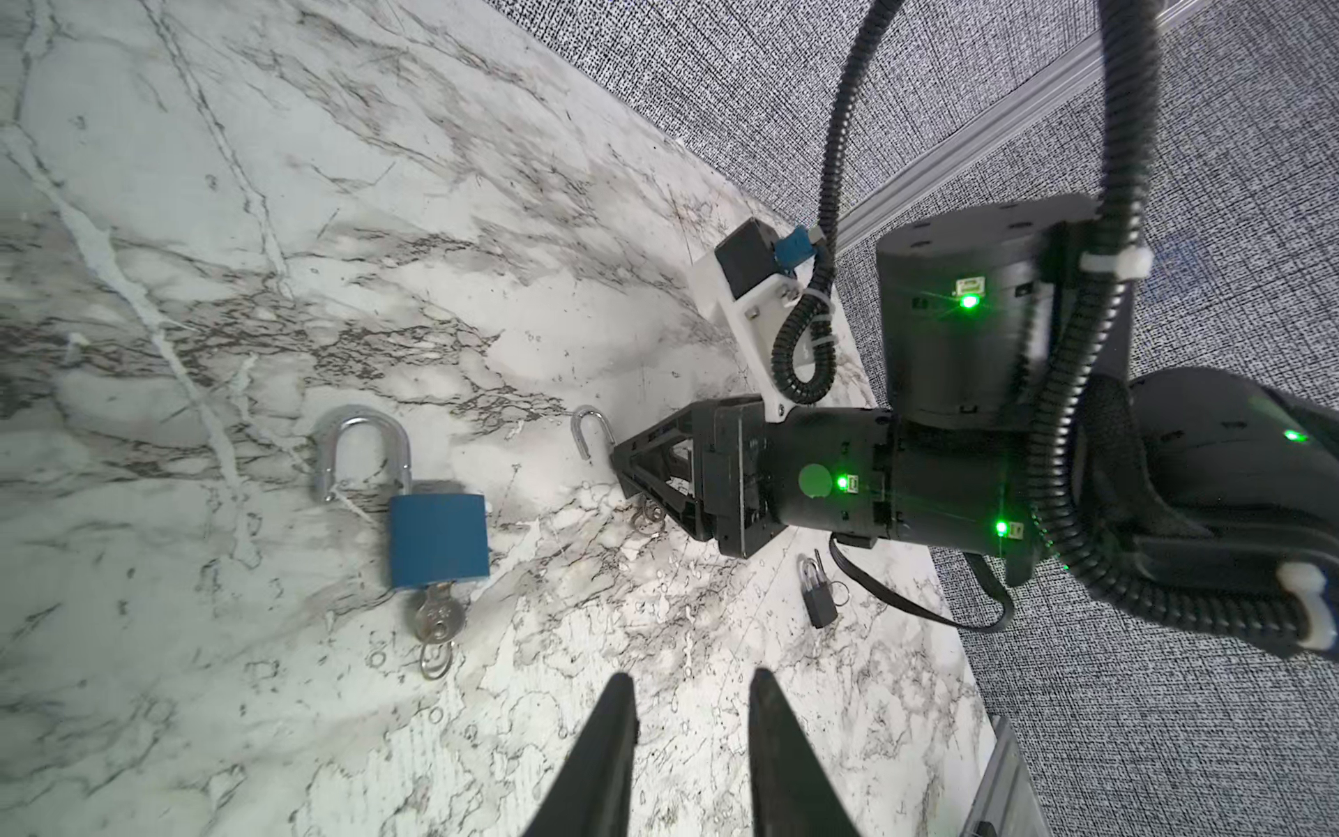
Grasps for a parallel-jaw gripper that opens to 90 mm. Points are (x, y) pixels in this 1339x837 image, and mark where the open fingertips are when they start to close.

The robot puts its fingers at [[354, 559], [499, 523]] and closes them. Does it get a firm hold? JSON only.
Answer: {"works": true}

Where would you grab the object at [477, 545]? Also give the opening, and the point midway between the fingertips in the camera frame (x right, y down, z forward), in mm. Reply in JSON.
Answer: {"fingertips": [[352, 582], [504, 564]], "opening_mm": 60, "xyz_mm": [-107, 56, 198]}

